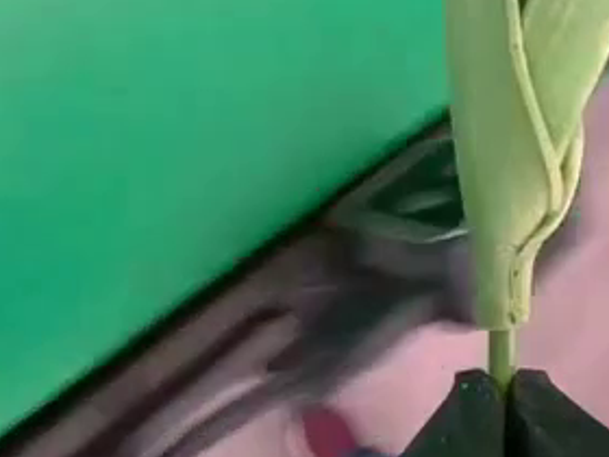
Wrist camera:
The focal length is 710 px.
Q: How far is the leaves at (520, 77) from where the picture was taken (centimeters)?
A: 8.9 centimeters.
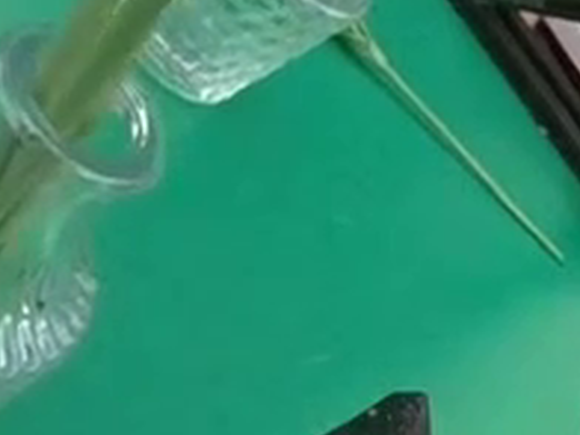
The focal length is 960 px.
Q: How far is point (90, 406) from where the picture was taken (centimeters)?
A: 31.2 centimeters.
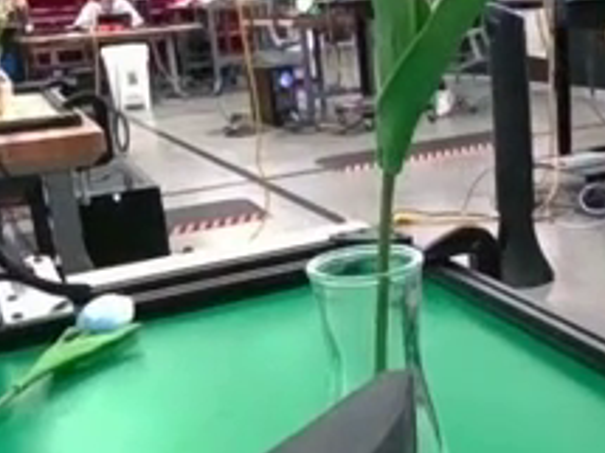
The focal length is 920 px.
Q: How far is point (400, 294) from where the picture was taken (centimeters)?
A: 34.7 centimeters.
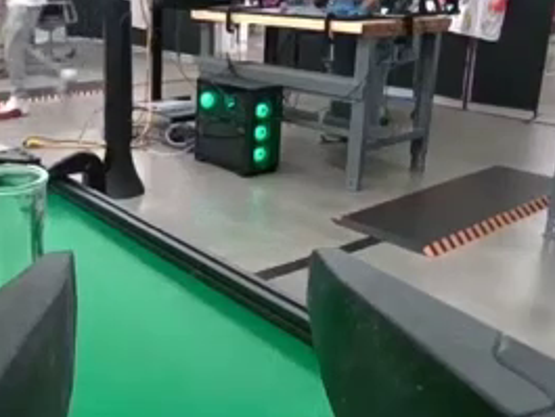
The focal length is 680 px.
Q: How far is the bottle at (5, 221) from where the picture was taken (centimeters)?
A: 32.5 centimeters.
